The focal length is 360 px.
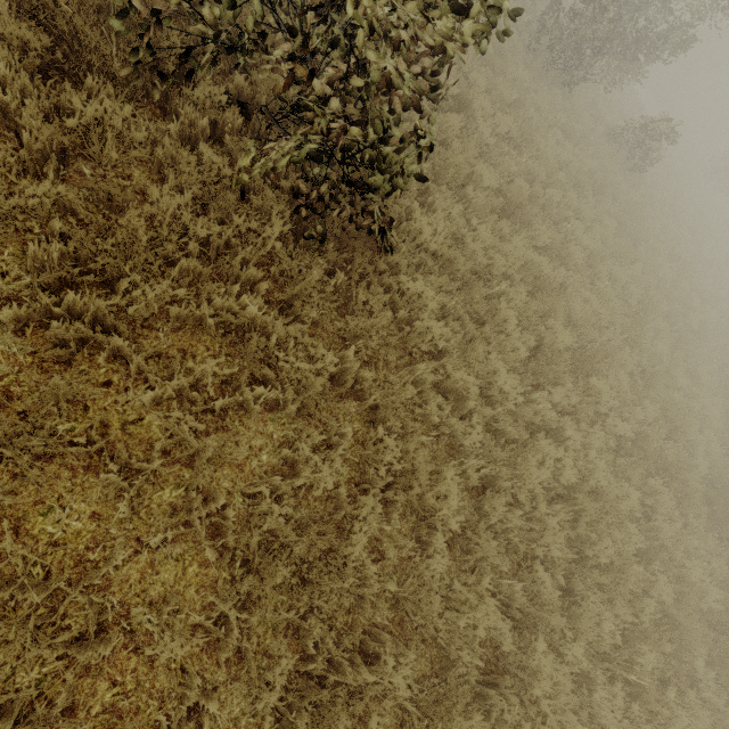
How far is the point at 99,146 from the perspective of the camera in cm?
336

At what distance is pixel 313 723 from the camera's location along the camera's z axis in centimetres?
273

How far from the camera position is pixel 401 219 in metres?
5.89

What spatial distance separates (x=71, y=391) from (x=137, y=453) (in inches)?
25.9

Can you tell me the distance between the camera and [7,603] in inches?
88.7

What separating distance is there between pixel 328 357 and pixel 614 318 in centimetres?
782

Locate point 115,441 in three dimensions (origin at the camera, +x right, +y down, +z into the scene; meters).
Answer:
(-1.94, 0.60, 2.84)

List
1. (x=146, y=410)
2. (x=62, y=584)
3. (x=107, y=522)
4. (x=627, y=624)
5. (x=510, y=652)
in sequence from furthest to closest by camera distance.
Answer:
(x=627, y=624) > (x=510, y=652) > (x=146, y=410) > (x=107, y=522) > (x=62, y=584)

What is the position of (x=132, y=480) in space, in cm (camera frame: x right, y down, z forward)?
(-179, 89, 282)

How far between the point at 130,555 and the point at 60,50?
4.59 meters

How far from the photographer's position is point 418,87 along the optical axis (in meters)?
2.77

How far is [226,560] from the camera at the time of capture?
2.84m

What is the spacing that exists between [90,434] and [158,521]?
2.75 feet

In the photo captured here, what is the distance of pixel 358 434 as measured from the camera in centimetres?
412

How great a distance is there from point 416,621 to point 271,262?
13.1 ft

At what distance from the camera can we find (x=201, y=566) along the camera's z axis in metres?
2.88

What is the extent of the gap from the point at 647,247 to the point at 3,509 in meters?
17.6

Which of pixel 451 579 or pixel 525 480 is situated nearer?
pixel 451 579

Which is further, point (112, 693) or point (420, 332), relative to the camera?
point (420, 332)

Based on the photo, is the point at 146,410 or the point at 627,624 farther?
the point at 627,624

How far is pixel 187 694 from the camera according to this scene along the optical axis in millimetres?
2410

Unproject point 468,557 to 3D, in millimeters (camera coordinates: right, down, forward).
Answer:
(1194, 2212, 4176)

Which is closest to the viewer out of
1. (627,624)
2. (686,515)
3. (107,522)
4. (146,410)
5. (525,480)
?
(107,522)
